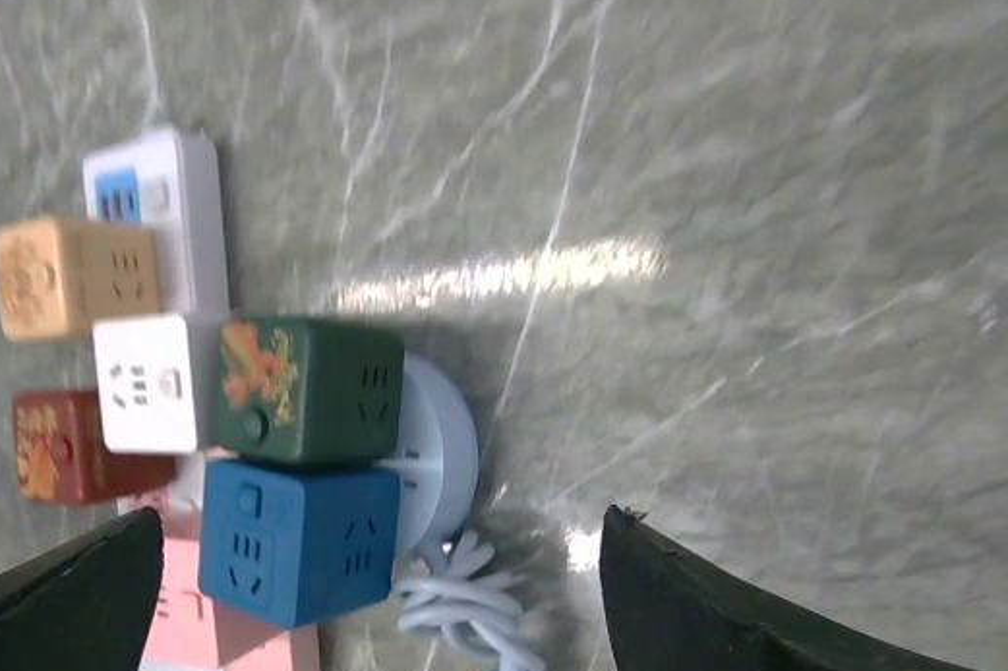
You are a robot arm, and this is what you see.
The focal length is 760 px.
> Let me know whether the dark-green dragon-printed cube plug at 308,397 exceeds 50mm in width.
yes
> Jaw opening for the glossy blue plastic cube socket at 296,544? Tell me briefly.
I'd say 80mm.
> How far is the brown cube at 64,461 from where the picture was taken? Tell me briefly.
That's 364mm.
